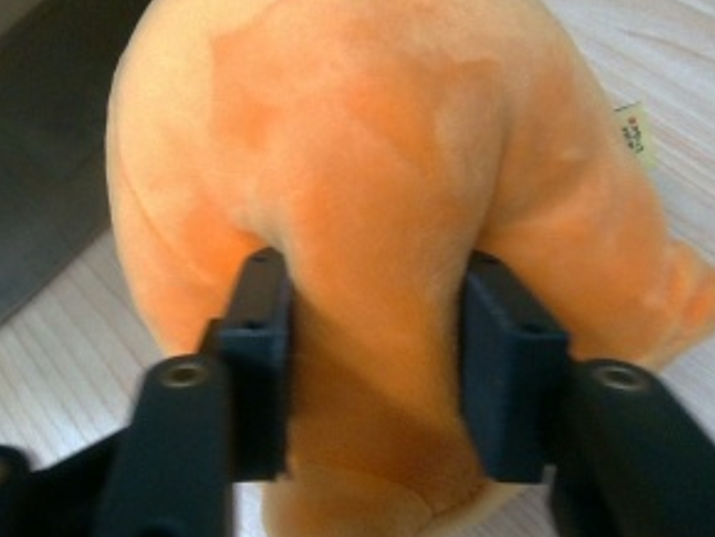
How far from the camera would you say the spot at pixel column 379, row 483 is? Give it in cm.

9.4 cm

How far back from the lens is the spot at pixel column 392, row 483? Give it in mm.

95 mm

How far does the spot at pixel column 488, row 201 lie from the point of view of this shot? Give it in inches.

3.7 in

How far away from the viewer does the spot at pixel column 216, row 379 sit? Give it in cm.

6.7 cm

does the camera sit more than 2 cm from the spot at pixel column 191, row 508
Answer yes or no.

yes

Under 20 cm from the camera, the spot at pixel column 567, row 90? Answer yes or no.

yes

